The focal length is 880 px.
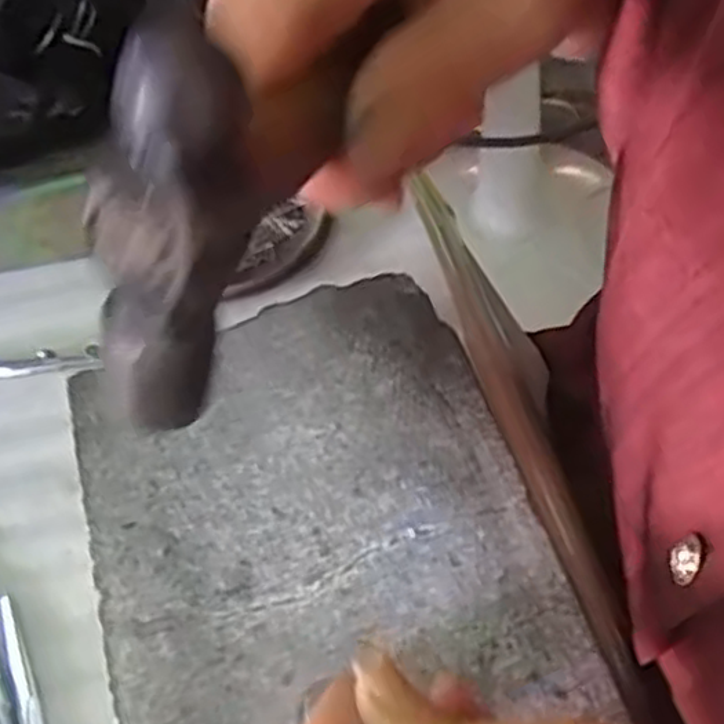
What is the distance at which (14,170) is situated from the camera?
551 mm

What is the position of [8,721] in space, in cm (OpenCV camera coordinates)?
(-12.6, 13.1, 32.3)

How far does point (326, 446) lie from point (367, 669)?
0.135 metres

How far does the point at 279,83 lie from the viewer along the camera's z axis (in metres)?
0.164

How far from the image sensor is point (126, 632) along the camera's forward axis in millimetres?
287

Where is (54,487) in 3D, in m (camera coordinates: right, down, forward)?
(-0.130, 0.056, 0.391)

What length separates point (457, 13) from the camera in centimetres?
18.3

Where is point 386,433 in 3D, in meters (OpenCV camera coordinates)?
(0.010, 0.028, 0.330)

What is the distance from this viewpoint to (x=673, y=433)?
0.239 metres

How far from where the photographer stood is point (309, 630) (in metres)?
0.284

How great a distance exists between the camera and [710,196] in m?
0.228

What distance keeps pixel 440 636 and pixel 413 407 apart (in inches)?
3.62

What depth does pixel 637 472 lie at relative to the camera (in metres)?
0.256

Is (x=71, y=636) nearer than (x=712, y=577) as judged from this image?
No

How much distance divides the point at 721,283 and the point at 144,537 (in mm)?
205

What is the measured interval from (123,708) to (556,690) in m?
0.134

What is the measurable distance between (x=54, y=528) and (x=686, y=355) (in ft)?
0.884

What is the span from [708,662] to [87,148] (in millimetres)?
457

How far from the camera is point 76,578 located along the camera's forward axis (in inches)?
14.37
